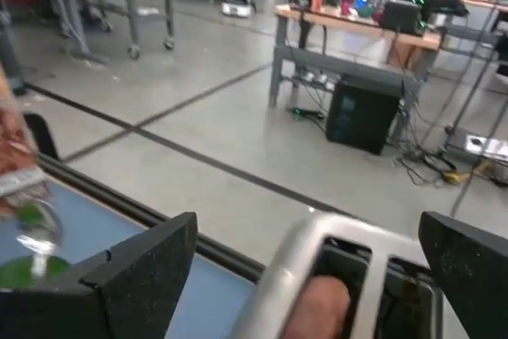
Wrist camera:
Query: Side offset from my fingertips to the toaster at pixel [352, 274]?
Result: Right: 4.9 centimeters.
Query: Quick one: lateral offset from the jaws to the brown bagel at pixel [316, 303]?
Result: Right: 1.1 centimeters.
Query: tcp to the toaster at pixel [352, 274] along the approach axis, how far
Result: 9.9 centimeters.
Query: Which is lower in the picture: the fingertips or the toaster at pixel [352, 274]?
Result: The toaster at pixel [352, 274].
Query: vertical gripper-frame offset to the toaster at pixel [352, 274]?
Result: Down: 10.5 centimeters.
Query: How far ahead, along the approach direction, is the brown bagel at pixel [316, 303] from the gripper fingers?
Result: 3.3 centimeters.
